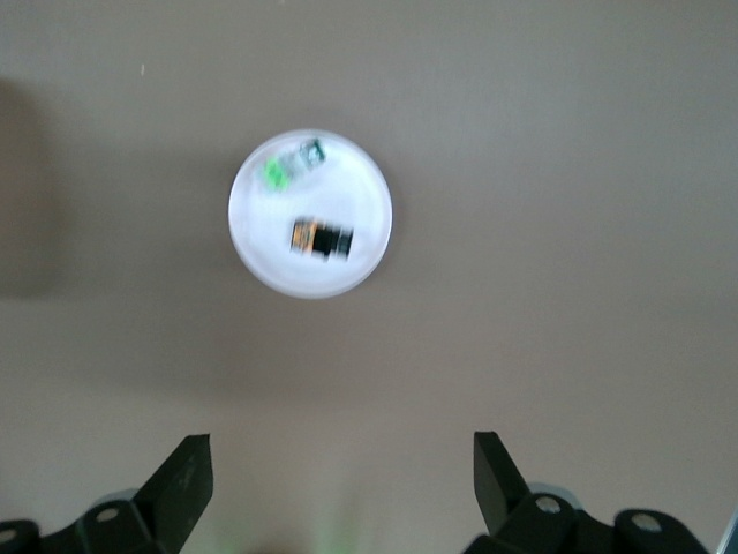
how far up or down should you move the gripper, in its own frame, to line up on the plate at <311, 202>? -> up: 10.6 cm
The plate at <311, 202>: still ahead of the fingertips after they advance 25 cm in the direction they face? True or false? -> true
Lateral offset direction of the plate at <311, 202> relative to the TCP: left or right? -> left
